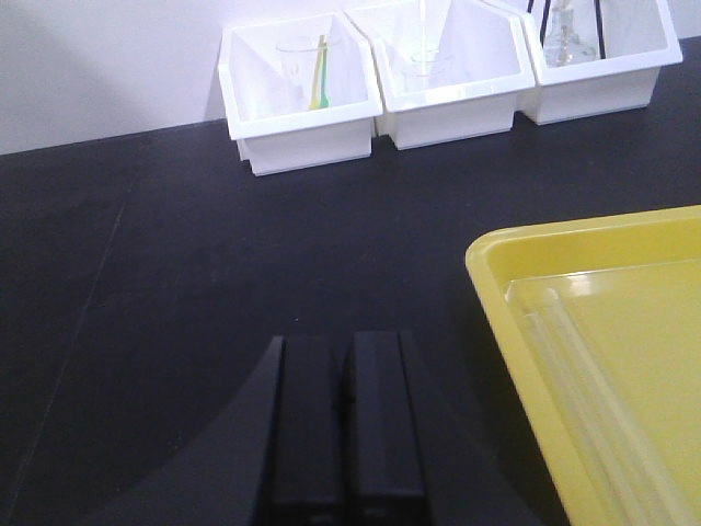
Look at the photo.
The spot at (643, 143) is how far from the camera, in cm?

54.2 centimeters

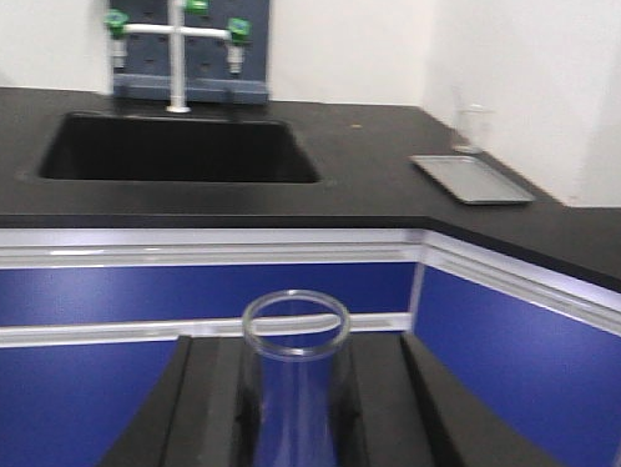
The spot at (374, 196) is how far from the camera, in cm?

111.2 centimeters

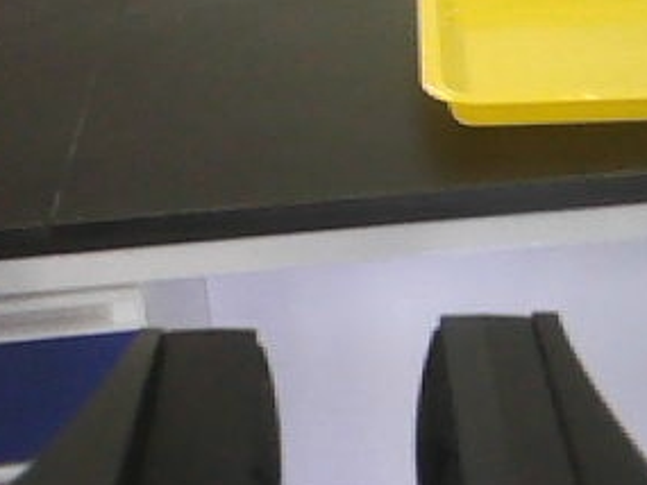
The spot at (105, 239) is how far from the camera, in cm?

72.4 centimeters

